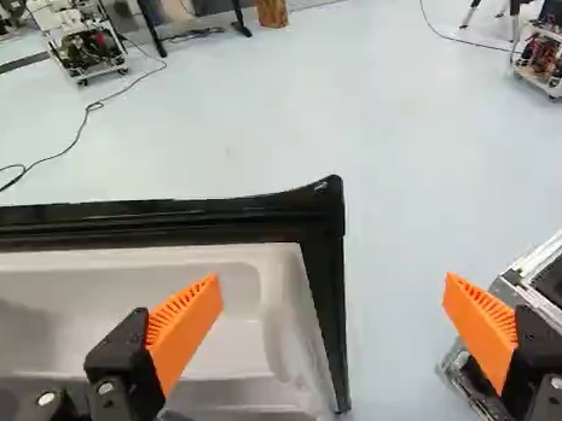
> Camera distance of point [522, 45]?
about 200.3 centimeters
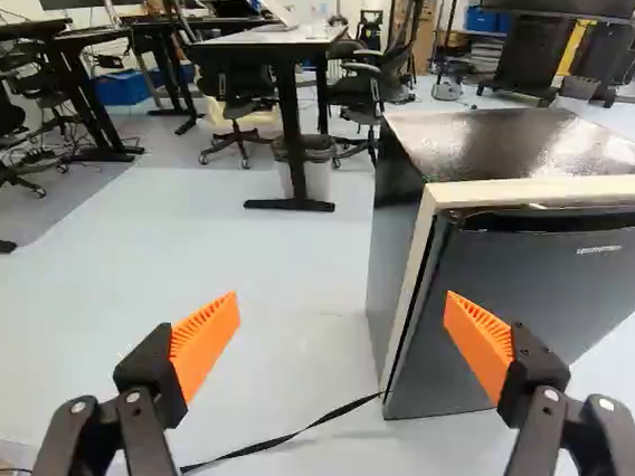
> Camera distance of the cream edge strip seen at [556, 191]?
about 33.5 centimeters
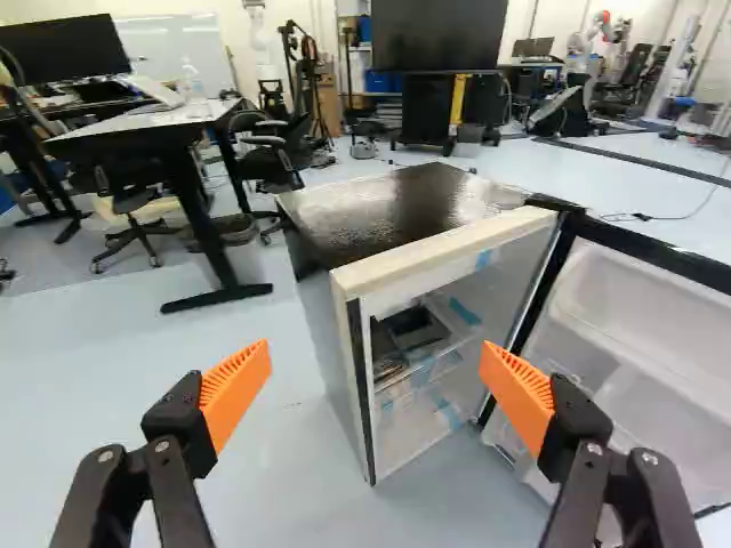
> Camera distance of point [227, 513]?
about 77.9 centimeters
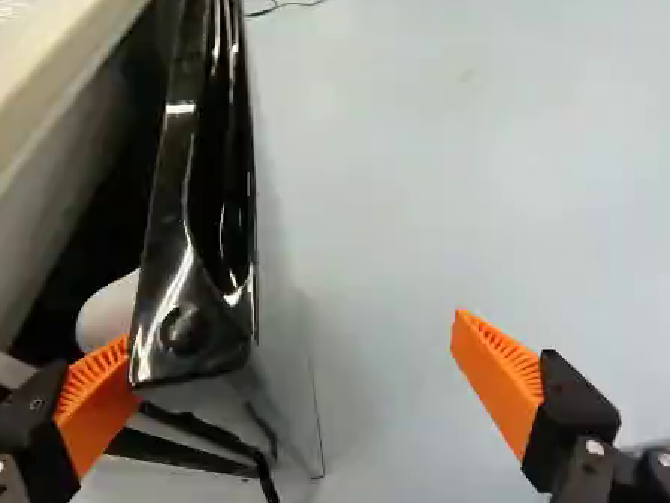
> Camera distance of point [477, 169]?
about 124.7 centimeters
